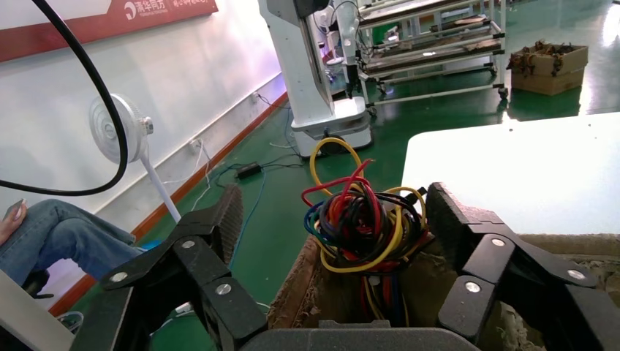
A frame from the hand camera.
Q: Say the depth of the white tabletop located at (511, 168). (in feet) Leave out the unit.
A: 2.1
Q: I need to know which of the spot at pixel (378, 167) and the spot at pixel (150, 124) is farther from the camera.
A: spot at pixel (378, 167)
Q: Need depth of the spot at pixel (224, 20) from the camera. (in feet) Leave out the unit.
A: 10.8
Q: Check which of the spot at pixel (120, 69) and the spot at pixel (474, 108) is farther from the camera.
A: spot at pixel (474, 108)
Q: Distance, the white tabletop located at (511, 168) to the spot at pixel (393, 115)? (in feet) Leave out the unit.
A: 7.9
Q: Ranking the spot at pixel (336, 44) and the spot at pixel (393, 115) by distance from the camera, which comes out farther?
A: spot at pixel (336, 44)
